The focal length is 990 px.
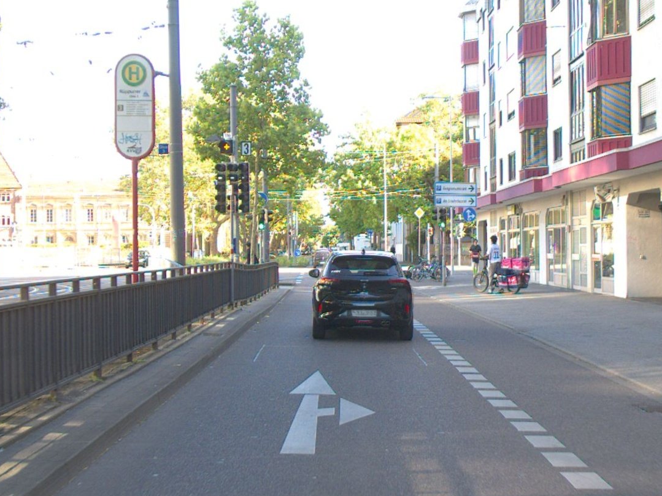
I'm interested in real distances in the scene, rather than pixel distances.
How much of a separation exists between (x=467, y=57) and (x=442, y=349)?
43409 millimetres

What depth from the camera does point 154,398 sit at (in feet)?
29.4

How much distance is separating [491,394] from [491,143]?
1701 inches

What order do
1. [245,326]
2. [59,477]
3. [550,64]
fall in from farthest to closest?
[550,64], [245,326], [59,477]

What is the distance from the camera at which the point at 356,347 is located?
1522cm

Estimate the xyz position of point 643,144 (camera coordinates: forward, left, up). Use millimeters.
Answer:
(23969, -7655, 2429)

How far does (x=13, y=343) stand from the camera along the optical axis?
7230mm

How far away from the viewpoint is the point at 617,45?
28.2 metres

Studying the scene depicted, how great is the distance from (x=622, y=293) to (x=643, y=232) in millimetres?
1887

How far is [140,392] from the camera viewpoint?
365 inches

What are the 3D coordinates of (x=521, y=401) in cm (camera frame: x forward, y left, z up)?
(999, -193, -149)

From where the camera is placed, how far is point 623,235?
2897 cm

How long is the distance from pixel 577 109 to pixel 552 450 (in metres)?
28.6

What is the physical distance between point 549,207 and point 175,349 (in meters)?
28.4

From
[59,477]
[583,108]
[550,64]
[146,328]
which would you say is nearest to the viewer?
[59,477]

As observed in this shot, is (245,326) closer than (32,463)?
No

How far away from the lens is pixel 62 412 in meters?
7.82

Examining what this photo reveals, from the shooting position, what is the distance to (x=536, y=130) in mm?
39028

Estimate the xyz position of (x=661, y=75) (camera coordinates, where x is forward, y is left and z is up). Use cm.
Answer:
(2544, -860, 428)

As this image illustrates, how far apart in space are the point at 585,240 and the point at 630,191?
5457mm

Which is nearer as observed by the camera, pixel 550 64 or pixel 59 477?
pixel 59 477

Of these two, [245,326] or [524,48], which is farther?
[524,48]

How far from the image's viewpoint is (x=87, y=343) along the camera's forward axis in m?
9.22
